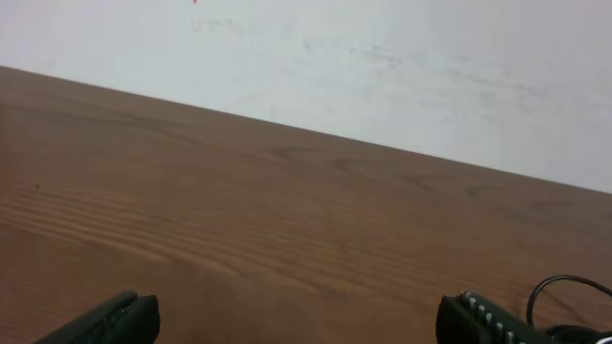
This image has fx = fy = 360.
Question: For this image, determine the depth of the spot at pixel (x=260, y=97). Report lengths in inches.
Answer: 23.8

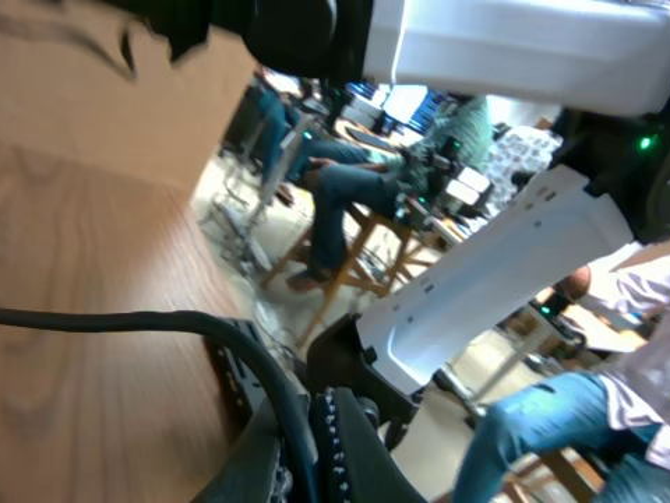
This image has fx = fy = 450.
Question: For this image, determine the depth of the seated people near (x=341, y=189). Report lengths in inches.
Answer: 79.5

